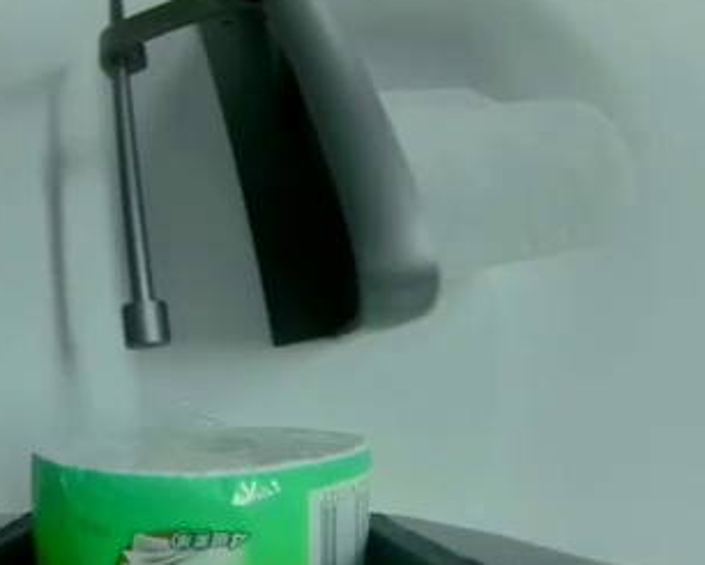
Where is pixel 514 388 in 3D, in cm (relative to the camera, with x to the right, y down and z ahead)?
(9.1, 5.3, 19.3)

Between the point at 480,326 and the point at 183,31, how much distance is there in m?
0.29

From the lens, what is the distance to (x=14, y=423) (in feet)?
0.45

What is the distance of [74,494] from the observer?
0.04 metres

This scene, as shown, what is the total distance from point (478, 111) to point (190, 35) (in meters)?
0.21

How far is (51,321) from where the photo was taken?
16.0cm

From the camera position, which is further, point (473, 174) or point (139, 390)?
point (473, 174)

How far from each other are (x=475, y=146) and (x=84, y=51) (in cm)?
30.8

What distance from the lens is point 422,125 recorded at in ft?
0.73

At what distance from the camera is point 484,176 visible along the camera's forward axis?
221mm

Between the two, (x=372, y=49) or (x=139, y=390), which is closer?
(x=139, y=390)

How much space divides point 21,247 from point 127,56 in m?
0.15

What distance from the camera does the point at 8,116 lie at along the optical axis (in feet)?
0.64

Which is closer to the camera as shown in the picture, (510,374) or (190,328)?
(190,328)

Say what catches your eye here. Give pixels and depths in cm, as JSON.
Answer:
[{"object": "bare holder rod", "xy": [127, 111], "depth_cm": 11.7}]

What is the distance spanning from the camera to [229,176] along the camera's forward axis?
0.20 metres

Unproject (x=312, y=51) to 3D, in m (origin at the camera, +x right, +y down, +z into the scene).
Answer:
(-0.008, -0.073, 0.106)

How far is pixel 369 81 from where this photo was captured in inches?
4.16
